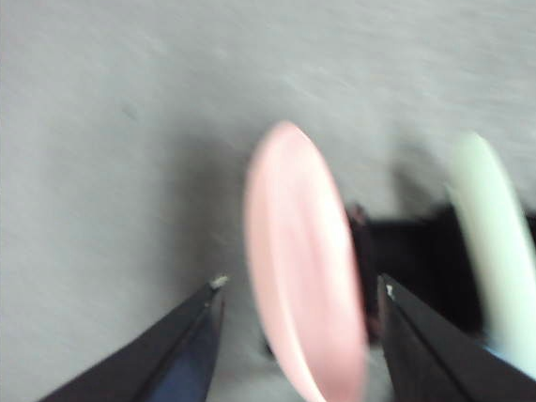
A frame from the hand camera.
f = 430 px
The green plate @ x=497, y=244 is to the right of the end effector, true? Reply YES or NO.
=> YES
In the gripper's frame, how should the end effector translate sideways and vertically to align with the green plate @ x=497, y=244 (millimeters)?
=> Shift 120 millimeters right and 56 millimeters down.
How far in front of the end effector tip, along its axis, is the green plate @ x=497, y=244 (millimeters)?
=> 132 millimeters ahead.
